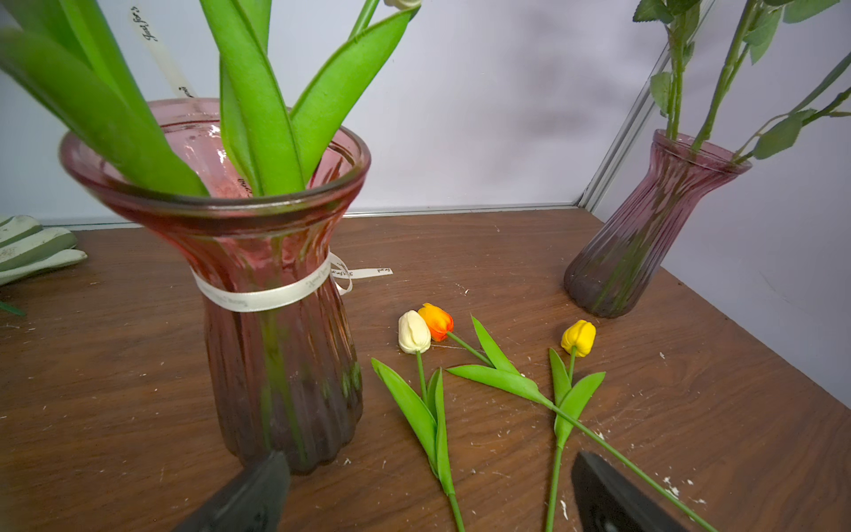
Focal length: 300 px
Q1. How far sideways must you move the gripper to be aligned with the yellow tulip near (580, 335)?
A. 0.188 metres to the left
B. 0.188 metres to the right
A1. B. 0.188 metres to the right

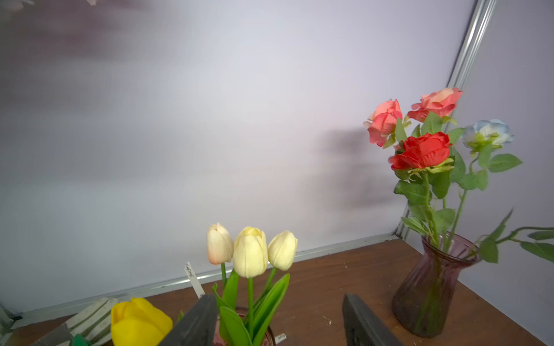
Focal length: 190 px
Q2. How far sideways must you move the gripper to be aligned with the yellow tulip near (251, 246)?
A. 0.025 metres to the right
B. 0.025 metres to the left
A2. B. 0.025 metres to the left

